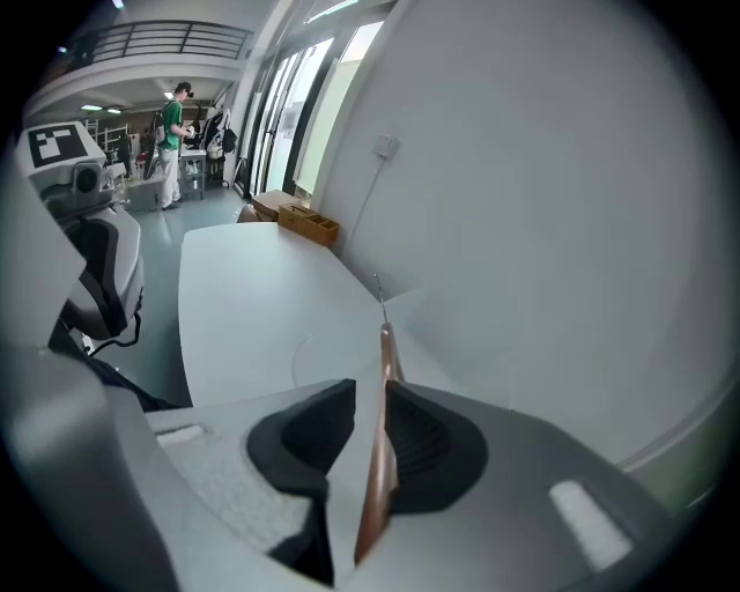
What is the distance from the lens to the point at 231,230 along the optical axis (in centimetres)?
63.6

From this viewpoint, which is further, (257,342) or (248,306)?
(248,306)

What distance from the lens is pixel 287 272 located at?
59.1cm

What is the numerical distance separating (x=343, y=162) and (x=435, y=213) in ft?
1.734

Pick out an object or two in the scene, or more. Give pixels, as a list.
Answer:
- hanger (380,452)
- person (171,131)

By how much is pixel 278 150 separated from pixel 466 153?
7.173ft

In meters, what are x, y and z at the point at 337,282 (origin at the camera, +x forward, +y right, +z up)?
(0.657, -0.132, 0.050)

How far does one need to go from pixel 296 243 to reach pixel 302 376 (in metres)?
0.588

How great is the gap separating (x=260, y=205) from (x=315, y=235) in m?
0.437

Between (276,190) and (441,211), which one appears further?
(276,190)

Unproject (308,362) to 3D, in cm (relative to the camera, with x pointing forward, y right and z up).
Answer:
(40.4, -15.8, -16.6)

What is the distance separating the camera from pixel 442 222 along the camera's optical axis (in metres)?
0.548

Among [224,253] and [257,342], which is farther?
[224,253]

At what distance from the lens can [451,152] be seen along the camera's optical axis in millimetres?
447

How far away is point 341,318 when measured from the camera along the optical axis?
0.543 meters

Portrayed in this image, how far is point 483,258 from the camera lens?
497 mm

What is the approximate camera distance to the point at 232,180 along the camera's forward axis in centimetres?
231.3

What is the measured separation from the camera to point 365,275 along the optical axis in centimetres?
82.9
